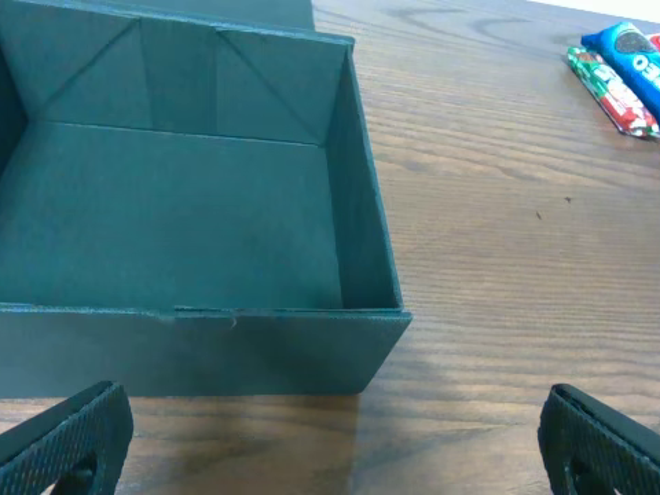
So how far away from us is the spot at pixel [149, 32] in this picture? Its depth is about 24.2 cm.
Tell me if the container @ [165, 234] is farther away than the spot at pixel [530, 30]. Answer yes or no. No.
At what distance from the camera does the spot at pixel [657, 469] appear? About 6.2 cm from the camera.
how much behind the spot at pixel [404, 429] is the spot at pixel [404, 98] About 16.9 cm.
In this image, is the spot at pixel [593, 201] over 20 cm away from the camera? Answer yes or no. Yes.
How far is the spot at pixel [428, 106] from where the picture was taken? I'd say 37.6 cm.
